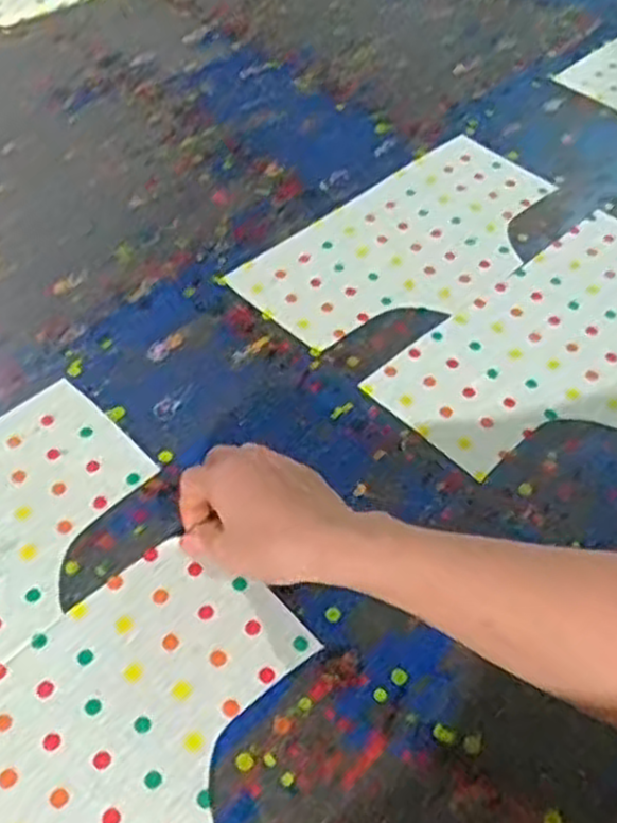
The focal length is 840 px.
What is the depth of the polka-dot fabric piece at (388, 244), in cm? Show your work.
Opposite edges: (281, 327), (534, 175)
Physical span ≈ 26.8 cm
Apparent span = √((534 - 281)² + (327 - 175)²) = 295 px
Depth = focal length · physical span / apparent span = 840 · 26.8 / 295 = 76.3 cm
